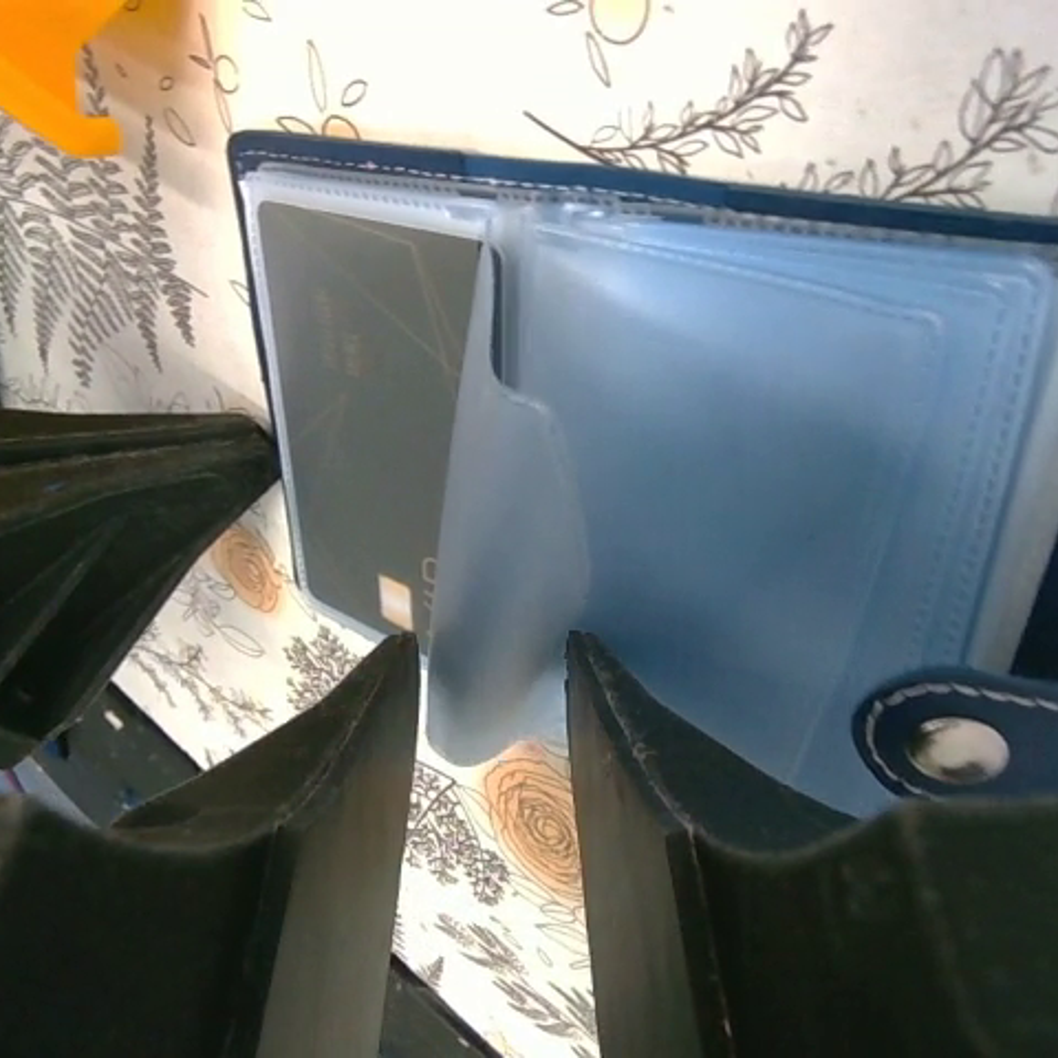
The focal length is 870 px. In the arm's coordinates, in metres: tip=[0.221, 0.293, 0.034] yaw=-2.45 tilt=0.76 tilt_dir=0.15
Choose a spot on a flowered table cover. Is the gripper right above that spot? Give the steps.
Flowered table cover: at (1006, 104)
Going straight down, the gripper lands at: (498, 646)
Offset right in the picture: about 0.054 m
Offset up in the picture: about 0.086 m
Picture right, in the arm's axes = (cos(yaw), sin(yaw)) = (cos(-2.45), sin(-2.45)) = (-0.770, -0.638)
Picture up, in the arm's axes = (-sin(yaw), cos(yaw)) = (0.638, -0.770)
Move = offset right * picture right + offset up * picture up = 0.054 * (-0.770, -0.638) + 0.086 * (0.638, -0.770) = (0.013, -0.101) m
New position = tip + move = (0.221, 0.293) + (0.013, -0.101) = (0.234, 0.192) m
Length of the move = sqrt(0.013^2 + (-0.101)^2) = 0.102 m
Lined up (within 0.02 m)? 0.102 >= 0.02, so no
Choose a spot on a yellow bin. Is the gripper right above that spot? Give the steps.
Yellow bin: at (9, 49)
Going straight down, the gripper lands at: (498, 646)
Offset right in the picture: about -0.075 m
Offset up in the picture: about 0.092 m
Picture right, in the arm's axes = (cos(yaw), sin(yaw)) = (cos(-2.45), sin(-2.45)) = (-0.770, -0.638)
Picture up, in the arm's axes = (-sin(yaw), cos(yaw)) = (0.638, -0.770)
Move = offset right * picture right + offset up * picture up = -0.075 * (-0.770, -0.638) + 0.092 * (0.638, -0.770) = (0.116, -0.023) m
New position = tip + move = (0.221, 0.293) + (0.116, -0.023) = (0.337, 0.270) m
Length of the move = sqrt(0.116^2 + (-0.023)^2) = 0.118 m
Lined up (within 0.02 m)? 0.118 >= 0.02, so no
